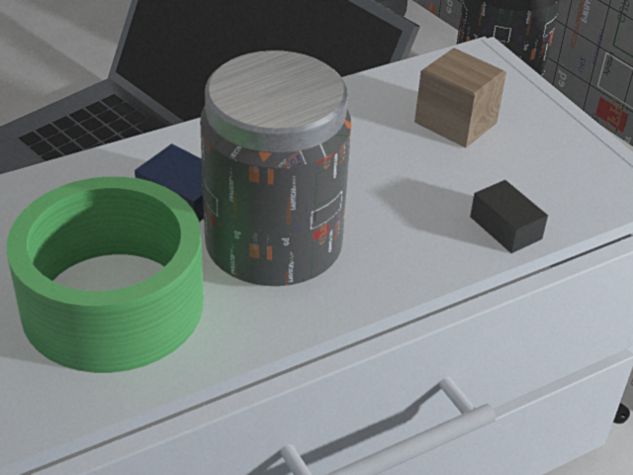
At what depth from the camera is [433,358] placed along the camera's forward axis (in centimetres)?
59.9

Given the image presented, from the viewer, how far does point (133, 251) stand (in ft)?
1.963

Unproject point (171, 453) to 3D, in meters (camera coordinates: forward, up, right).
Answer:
(0.532, -0.106, -0.071)

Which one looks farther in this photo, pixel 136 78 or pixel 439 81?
pixel 136 78

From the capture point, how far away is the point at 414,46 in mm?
1199

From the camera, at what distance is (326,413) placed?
0.579 metres

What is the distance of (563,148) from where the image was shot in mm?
688

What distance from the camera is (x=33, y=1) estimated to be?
1.237m

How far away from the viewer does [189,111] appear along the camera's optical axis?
3.411 feet

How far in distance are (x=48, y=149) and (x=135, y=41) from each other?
0.148 m

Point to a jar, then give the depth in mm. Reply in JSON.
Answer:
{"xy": [275, 167], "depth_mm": 524}

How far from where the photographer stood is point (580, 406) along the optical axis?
0.730 m

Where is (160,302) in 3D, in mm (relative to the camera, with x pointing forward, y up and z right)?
(520, -31, -75)

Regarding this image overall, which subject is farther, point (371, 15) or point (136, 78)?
point (136, 78)

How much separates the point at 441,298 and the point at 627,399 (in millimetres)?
317

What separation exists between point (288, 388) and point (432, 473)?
17.5cm

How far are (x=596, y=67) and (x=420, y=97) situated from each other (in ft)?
1.835

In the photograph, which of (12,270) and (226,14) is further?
(226,14)
